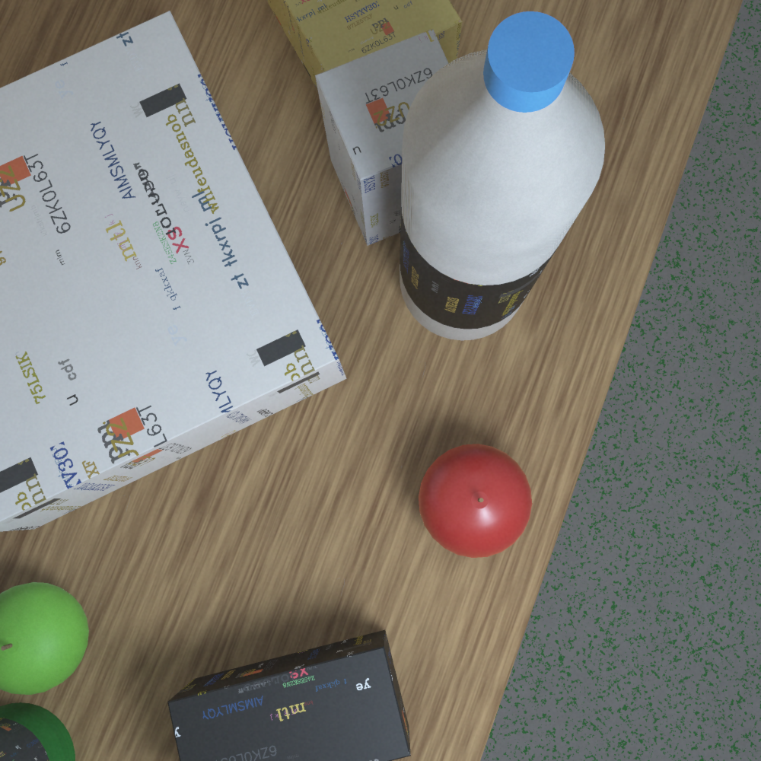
point x=167, y=311 distance from viewpoint (m) = 0.528
point-to-point distance the bottle seen at x=494, y=176–the box seen at x=297, y=708 (m) = 0.327
measured depth of point x=245, y=674 (m) = 0.540
the bottle seen at x=494, y=176 vs point x=589, y=205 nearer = bottle seen at x=494, y=176
the box seen at x=297, y=708 observed depth (m) = 0.509
point x=49, y=60 depth (m) = 0.642
